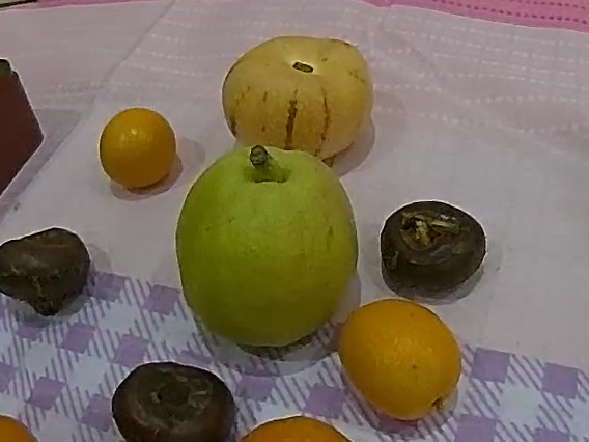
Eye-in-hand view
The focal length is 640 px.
Query: Is the green pear broader than 2 centimetres? Yes or no?
Result: Yes.
Query: Considering the location of the green pear at column 265, row 227, what displacement along the camera's left/right, up/down and forward/back would the pale yellow fruit at column 295, row 91 need to reach it?
Result: Left 0.3 centimetres, down 6.3 centimetres and back 6.2 centimetres.
